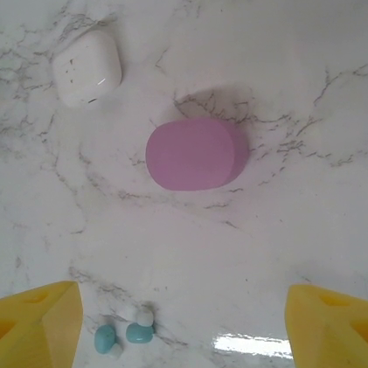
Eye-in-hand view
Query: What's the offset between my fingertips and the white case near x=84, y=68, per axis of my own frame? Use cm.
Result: Left 6.8 cm, up 3.0 cm, forward 17.4 cm
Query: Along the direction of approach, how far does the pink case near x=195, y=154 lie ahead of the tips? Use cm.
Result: 10.3 cm
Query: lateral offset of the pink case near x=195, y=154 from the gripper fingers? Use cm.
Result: Right 0.6 cm
